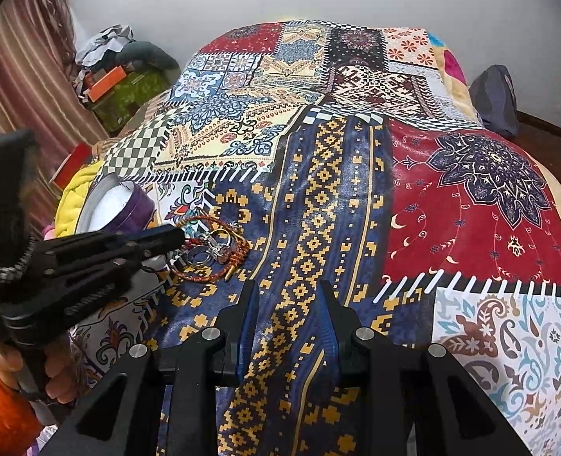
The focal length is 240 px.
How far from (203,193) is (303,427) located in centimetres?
19.7

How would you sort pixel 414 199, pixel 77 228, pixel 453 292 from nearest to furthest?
pixel 453 292, pixel 414 199, pixel 77 228

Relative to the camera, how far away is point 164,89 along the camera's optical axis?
1.429 m

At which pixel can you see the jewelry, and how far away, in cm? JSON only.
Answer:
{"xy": [213, 250], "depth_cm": 19.1}

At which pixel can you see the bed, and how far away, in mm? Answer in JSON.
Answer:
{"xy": [323, 212], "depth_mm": 176}

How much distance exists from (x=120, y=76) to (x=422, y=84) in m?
1.598

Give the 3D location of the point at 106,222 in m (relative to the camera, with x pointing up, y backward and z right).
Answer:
(0.006, -0.210, -0.185)

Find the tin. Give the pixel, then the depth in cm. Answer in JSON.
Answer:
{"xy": [134, 208], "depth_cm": 20.4}

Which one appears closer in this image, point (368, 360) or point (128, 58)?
point (368, 360)

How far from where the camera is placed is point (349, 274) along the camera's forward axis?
0.139 m

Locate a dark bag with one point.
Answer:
(495, 98)

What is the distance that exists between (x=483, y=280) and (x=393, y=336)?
51 millimetres

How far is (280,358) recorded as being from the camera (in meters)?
0.120

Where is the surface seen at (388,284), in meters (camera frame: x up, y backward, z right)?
(-0.030, -0.115, 0.056)

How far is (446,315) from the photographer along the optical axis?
8.0 centimetres

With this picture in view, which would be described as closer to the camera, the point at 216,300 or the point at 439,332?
the point at 439,332

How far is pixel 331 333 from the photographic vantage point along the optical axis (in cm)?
8.0

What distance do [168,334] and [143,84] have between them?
1743mm

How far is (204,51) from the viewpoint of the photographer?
0.525 metres

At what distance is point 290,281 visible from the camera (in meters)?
0.161

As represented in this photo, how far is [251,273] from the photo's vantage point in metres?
0.168
